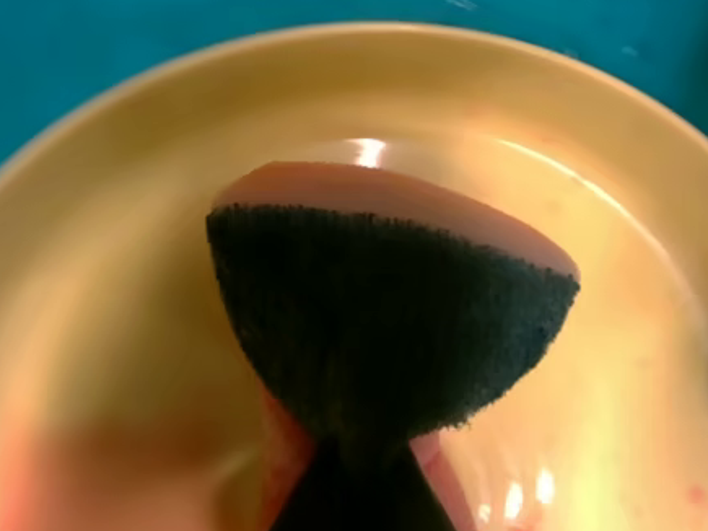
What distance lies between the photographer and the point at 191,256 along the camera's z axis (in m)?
0.10

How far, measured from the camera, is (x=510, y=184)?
0.340ft

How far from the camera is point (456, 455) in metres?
0.11

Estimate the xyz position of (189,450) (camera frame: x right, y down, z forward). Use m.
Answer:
(-0.032, 0.036, 0.104)

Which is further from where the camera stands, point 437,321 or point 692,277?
point 692,277

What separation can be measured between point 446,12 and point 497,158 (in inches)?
1.24

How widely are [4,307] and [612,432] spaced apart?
124 mm

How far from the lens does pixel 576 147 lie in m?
0.10

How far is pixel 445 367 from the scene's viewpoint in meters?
0.07

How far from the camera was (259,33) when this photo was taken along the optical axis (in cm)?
10.4

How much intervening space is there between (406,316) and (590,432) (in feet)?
0.22

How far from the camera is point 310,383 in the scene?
75 millimetres

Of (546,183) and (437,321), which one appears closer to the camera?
(437,321)

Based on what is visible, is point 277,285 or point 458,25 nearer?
point 277,285

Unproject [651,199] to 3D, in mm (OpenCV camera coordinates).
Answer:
(60, -13, 105)

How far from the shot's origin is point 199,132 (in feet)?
0.32

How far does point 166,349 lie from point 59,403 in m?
0.02

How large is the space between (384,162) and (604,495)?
0.09 meters

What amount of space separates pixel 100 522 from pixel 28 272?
5.1 centimetres

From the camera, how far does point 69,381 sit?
0.10m

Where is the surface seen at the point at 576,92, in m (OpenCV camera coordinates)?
(0.042, -0.032, 0.099)
